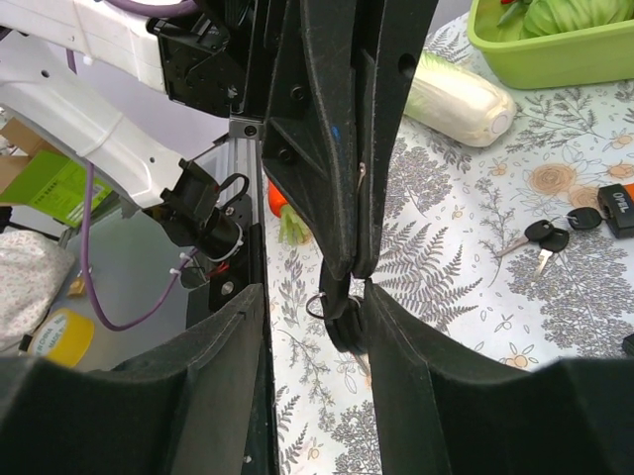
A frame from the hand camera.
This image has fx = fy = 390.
Were the thin key at pixel (x=540, y=230) moved across to the gripper's other side, would it appear left of the gripper in the image? yes
In the camera image, which side of the black KAIJING padlock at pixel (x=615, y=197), left or right, is the one farther from the gripper? right
If this picture were projected onto a screen, which side would the black KAIJING padlock be on for the audience in front: right or left? right
